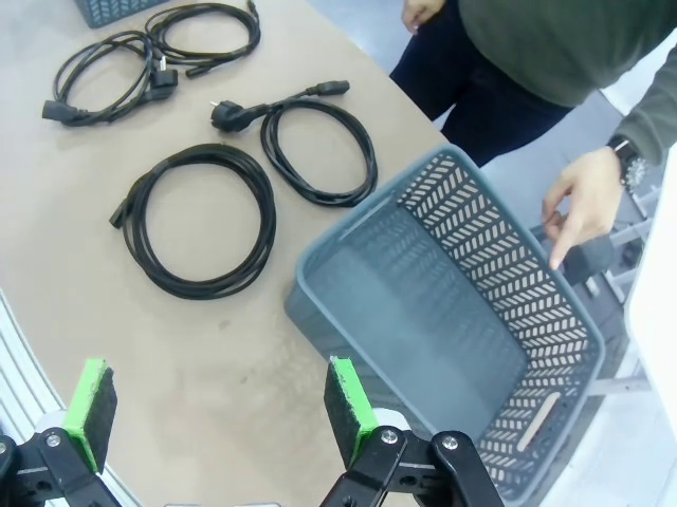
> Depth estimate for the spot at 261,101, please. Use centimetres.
Maybe 46 cm.
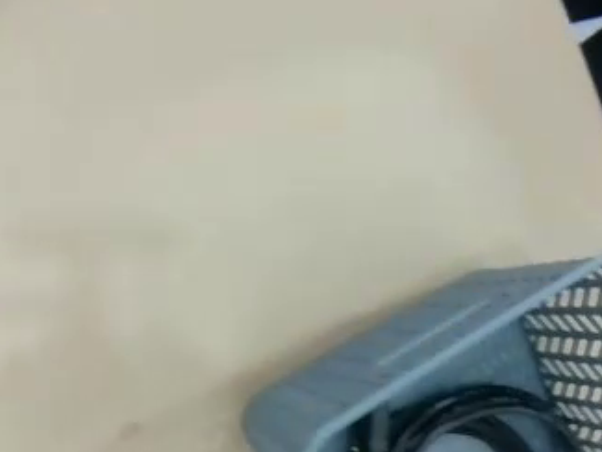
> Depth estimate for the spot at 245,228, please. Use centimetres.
Maybe 37 cm.
